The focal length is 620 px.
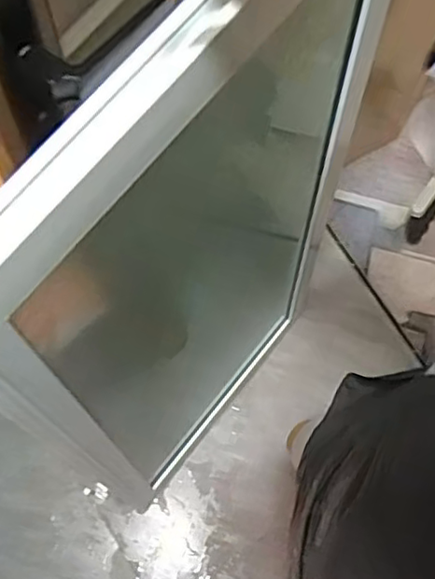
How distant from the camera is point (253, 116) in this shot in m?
1.732

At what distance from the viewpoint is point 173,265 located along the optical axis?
5.072 ft

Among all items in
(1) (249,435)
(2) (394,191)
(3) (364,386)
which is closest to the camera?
(3) (364,386)

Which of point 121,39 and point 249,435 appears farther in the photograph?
point 249,435

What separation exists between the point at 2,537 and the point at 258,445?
604 mm

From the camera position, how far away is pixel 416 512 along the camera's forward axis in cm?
22.0

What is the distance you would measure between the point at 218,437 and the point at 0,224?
1.034 metres

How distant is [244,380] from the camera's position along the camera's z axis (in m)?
1.436

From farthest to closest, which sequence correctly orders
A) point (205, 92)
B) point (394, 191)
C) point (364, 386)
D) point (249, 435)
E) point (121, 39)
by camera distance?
1. point (394, 191)
2. point (249, 435)
3. point (364, 386)
4. point (205, 92)
5. point (121, 39)

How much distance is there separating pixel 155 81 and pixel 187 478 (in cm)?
102.5

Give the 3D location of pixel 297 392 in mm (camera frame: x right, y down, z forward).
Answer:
(186, 243, 1436)

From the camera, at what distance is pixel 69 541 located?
128.1 cm

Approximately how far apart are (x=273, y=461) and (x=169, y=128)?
99.8cm

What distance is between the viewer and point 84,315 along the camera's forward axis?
145.4 cm

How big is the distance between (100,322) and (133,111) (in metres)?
1.036

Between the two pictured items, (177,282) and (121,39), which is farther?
(177,282)

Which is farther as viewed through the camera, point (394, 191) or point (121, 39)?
point (394, 191)

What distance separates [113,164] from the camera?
0.506m

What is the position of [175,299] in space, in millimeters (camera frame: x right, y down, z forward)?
(-102, 32, 1542)

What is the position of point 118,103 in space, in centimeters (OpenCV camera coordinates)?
(-7.0, -12.6, 47.0)

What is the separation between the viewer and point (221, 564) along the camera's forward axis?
1.253 m

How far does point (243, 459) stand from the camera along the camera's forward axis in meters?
1.360

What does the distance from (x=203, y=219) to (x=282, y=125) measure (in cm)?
35.9
